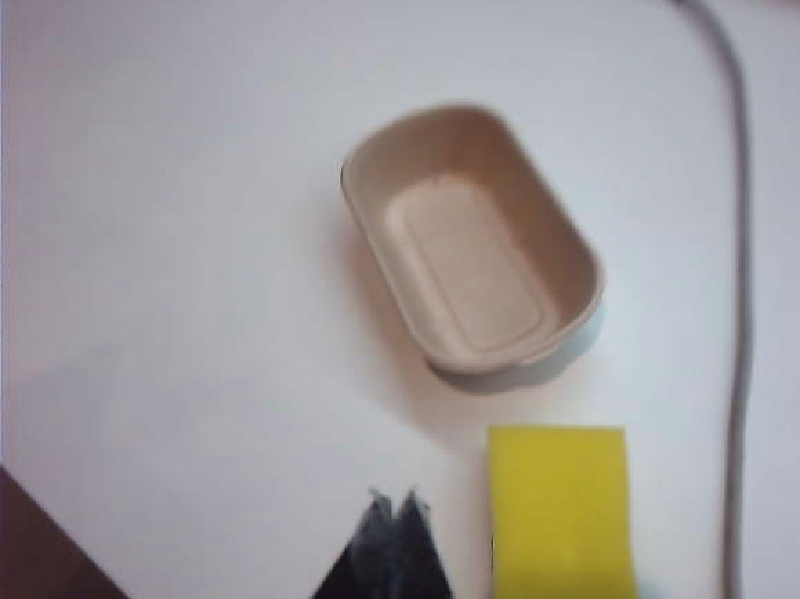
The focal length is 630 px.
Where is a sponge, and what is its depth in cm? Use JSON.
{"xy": [558, 514], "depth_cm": 28.9}
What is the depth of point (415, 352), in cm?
38.0
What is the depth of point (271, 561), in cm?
32.7
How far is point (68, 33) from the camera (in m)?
0.610
